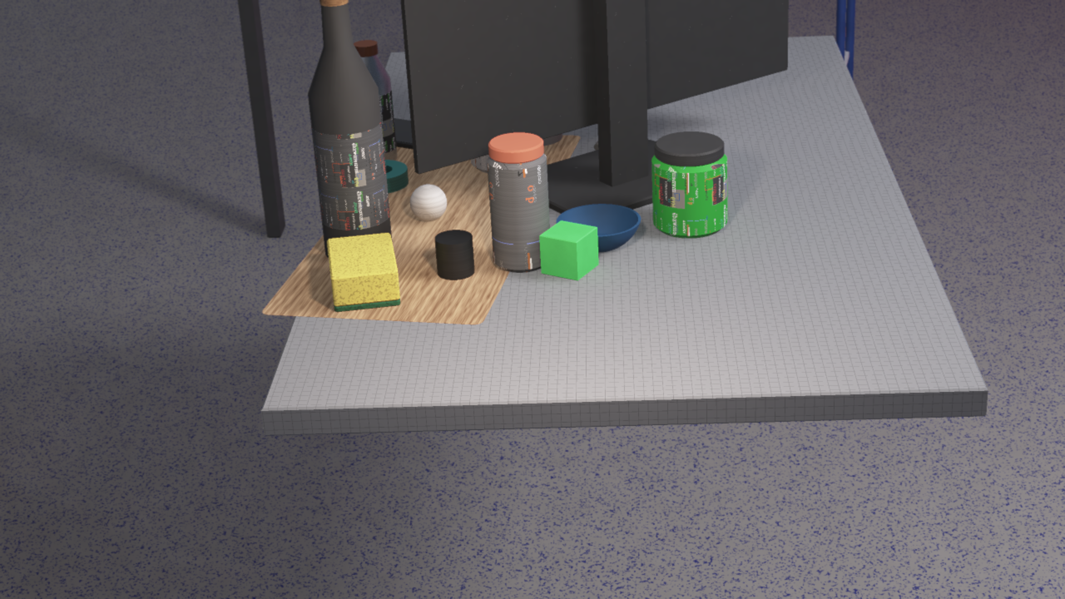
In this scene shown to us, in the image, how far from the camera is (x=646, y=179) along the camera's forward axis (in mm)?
2055

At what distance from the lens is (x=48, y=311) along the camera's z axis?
3.64 m

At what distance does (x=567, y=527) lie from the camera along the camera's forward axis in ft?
9.12

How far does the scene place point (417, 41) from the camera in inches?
72.73

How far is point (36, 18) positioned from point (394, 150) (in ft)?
12.99

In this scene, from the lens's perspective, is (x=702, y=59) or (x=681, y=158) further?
(x=702, y=59)

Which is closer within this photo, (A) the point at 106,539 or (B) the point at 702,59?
(B) the point at 702,59

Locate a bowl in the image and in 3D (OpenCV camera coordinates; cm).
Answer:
(606, 222), at (8.4, -8.7, 193.4)

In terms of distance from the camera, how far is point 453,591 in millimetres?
2632

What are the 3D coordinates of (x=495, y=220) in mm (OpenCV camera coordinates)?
(-39, -85, 1833)

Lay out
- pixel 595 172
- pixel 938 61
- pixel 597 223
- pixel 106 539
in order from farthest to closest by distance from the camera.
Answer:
pixel 938 61
pixel 106 539
pixel 595 172
pixel 597 223

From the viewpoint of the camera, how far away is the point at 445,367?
5.446 feet

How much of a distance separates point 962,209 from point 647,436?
1.24m

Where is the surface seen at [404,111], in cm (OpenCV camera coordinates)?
(-17.5, -25.7, 235.7)

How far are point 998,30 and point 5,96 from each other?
9.618ft

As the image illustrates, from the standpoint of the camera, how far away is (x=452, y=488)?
9.534 ft

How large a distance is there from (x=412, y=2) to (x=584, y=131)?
476 mm

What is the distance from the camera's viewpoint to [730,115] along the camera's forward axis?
2279 mm

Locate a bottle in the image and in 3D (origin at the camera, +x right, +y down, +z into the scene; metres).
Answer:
(347, 135), at (-0.197, -0.175, 1.833)
